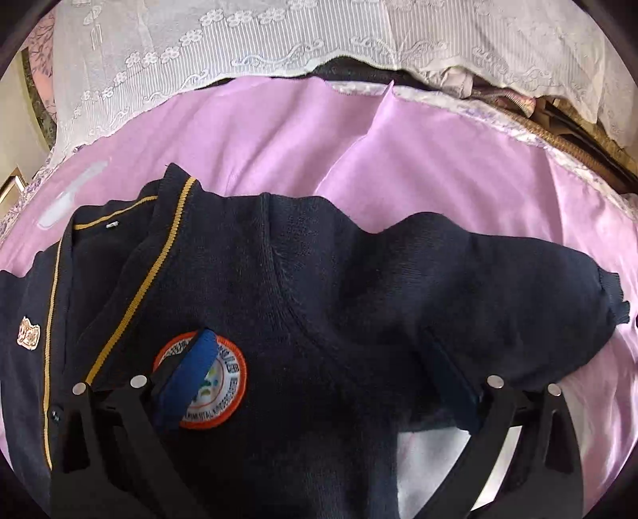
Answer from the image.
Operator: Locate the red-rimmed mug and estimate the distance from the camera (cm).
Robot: This photo doesn't show any red-rimmed mug.
Operator: Point to the small navy knit cardigan, then give the depth in cm.
Robot: <327, 319>, 10.3cm
Operator: Estimate the camera's range to the spot at <463, 309>. Answer in cm.
Robot: Around 10.6cm.
Operator: what is distance of the spot at <144, 258> to the camera
Answer in cm.
Robot: Looks like 11.6cm.
Operator: Locate a round orange-rimmed badge and estimate the distance from the camera (cm).
Robot: <223, 383>, 8.6cm
